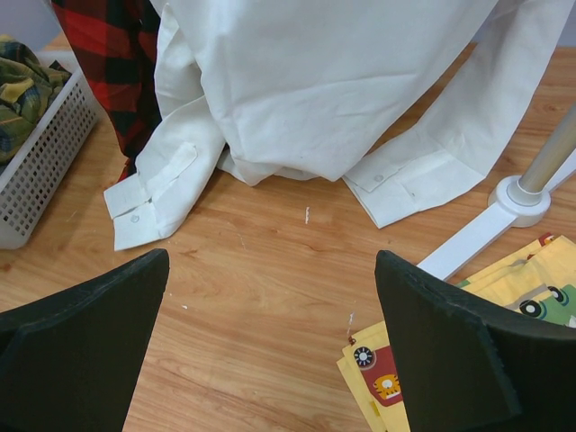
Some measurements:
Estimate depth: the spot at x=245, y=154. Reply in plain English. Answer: Estimated at 34.9 centimeters.
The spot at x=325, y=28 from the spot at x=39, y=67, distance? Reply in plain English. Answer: It comes to 47.1 centimeters.
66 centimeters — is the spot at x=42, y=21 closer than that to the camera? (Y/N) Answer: N
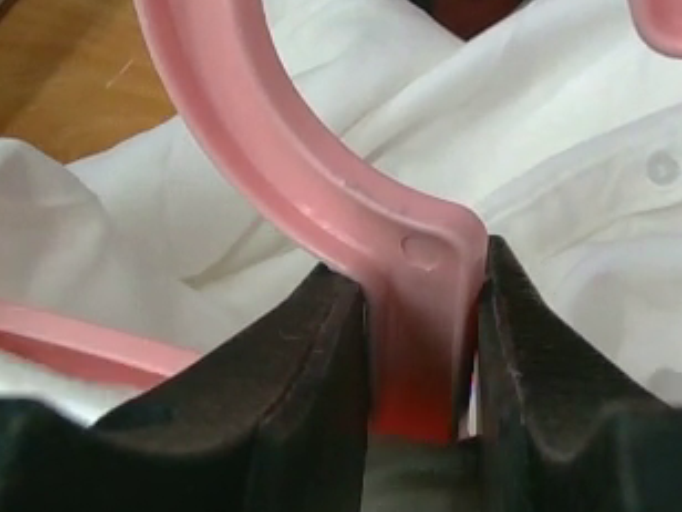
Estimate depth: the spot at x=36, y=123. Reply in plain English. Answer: Estimated at 46.9 centimeters.
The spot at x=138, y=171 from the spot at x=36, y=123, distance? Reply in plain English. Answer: It comes to 15.1 centimeters.
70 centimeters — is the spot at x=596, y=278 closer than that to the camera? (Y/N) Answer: Y
